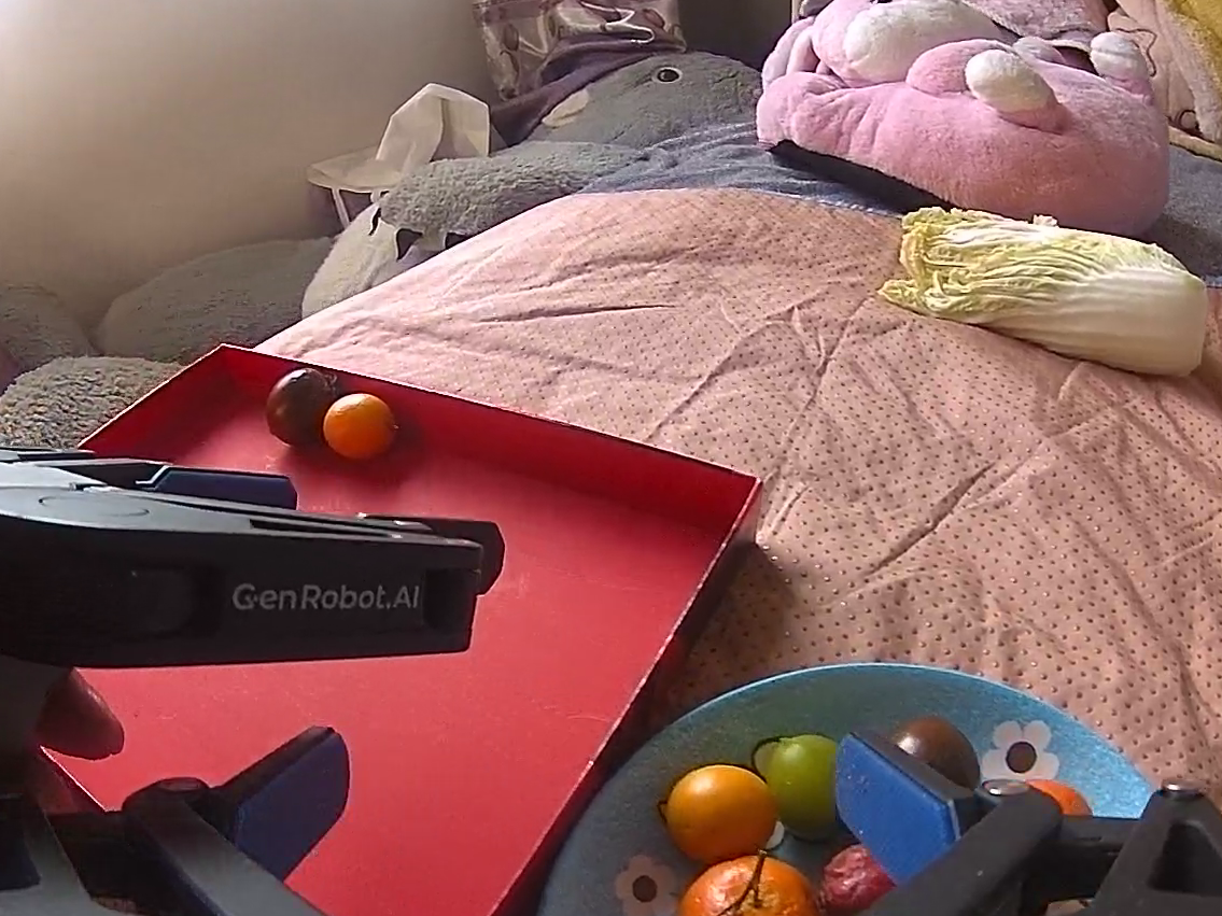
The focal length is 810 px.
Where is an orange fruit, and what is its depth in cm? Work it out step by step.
Pixel: (721, 813)
Opposite edges: (665, 828), (774, 796)
Size in the image = sqrt((774 - 665)**2 + (828 - 796)**2) = 114 px
Physical size ~ 3.3 cm
Distance from the camera = focal length * physical size / size in the image = 810 * 3.3 / 114 = 23.4 cm
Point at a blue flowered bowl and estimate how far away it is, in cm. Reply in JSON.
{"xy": [811, 678], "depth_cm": 25.6}
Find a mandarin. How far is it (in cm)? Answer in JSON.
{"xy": [746, 910], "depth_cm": 19.3}
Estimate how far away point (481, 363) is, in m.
0.452
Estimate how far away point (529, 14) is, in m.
1.359
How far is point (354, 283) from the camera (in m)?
0.990
